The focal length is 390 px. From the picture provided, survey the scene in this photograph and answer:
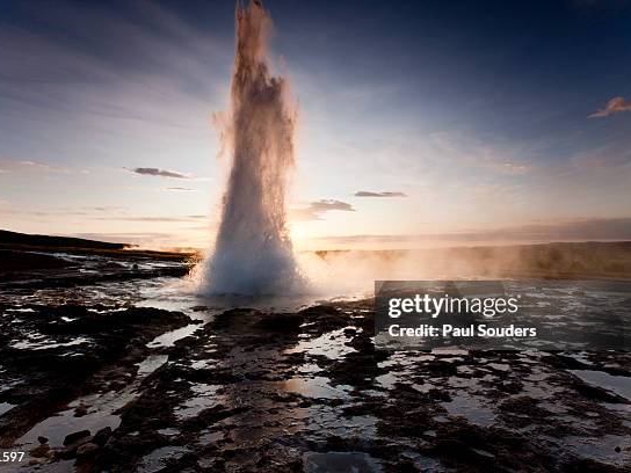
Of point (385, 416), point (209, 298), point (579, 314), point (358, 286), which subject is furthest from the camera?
point (358, 286)

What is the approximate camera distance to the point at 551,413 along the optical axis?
20.4 feet

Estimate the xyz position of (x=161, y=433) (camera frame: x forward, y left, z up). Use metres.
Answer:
(5.36, 2.15, -2.75)

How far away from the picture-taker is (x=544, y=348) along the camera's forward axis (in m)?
10.5

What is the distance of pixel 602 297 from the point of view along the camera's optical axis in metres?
20.6

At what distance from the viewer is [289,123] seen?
22.2m

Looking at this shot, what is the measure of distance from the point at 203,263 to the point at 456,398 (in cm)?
1673

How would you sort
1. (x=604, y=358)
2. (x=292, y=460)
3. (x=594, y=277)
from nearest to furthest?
(x=292, y=460), (x=604, y=358), (x=594, y=277)

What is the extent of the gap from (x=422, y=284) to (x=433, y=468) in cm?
2114

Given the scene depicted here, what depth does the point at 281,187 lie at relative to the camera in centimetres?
2138

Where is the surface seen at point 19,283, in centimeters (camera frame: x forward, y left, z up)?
(2327, 1807, -286)

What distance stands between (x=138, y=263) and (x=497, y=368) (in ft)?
167

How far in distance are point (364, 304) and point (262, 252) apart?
616 cm

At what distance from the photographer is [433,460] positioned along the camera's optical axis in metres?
4.79

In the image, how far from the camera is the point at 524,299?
19.6 meters

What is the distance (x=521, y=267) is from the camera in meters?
46.3

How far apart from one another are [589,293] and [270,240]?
60.2 ft

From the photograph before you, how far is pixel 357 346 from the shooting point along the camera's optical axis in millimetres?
10265

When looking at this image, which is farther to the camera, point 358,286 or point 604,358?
point 358,286

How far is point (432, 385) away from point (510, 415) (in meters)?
1.62

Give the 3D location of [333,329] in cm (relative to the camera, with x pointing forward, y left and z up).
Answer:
(1230, -57, -298)

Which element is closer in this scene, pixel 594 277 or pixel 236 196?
pixel 236 196

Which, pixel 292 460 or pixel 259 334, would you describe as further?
pixel 259 334
